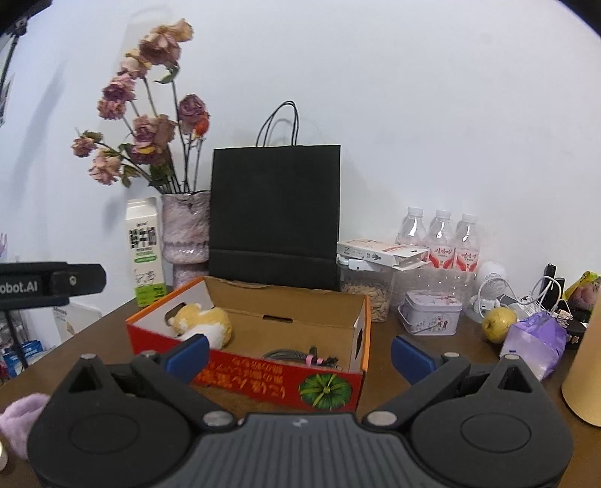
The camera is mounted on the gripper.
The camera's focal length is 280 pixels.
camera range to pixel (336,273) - 497 millimeters
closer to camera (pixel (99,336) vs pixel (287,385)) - pixel (287,385)
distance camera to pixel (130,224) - 491 millimeters
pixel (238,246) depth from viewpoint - 525 millimeters
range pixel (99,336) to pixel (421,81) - 830 millimeters
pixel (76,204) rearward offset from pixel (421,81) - 249 millimeters
